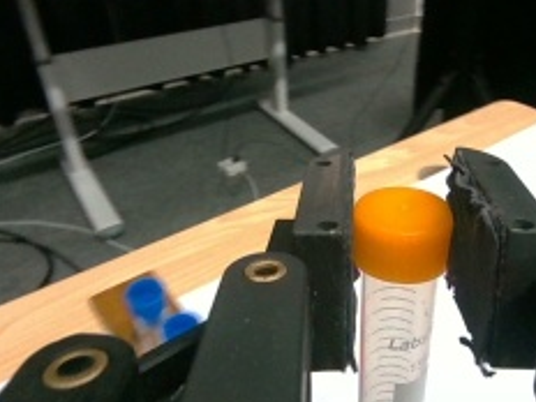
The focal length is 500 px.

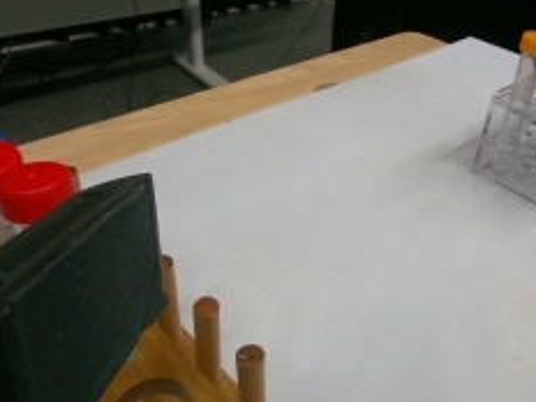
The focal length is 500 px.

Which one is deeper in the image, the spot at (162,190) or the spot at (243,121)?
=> The spot at (243,121).
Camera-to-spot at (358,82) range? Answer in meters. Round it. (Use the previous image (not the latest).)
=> The spot at (358,82) sits about 2.3 m away.
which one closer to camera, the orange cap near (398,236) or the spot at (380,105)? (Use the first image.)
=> the orange cap near (398,236)
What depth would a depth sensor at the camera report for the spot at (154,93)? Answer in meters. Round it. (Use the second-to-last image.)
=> It's about 2.3 m away.
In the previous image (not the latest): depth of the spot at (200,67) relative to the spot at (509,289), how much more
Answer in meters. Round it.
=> Estimated 1.7 m.
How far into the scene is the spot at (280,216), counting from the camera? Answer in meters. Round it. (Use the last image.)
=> Maybe 0.4 m.
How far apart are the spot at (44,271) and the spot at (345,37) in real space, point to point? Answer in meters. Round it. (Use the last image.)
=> Around 1.7 m.
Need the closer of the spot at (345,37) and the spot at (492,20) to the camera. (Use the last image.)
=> Closer: the spot at (492,20)
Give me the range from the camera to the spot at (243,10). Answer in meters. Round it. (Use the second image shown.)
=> Roughly 2.5 m.
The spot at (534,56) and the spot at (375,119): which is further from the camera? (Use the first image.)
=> That would be the spot at (375,119).
